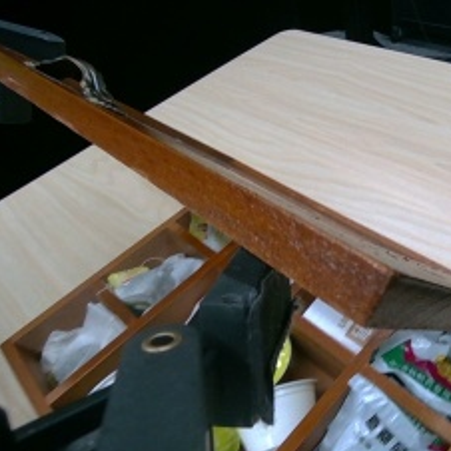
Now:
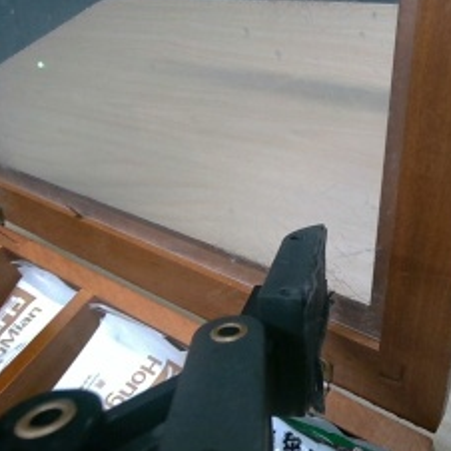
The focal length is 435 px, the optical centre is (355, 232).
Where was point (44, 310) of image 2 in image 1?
hidden
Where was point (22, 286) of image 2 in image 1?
hidden
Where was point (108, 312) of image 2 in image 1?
hidden
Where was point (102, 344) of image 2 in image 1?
hidden
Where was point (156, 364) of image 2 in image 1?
hidden
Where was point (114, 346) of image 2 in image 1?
hidden
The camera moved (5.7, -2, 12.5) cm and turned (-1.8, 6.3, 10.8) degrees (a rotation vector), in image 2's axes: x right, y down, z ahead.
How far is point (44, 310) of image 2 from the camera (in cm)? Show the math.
In image 1: hidden, so can't triangulate
Depth ~ 17.5 cm
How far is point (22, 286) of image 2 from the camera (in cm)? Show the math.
In image 1: hidden, so can't triangulate
Depth ~ 18.3 cm
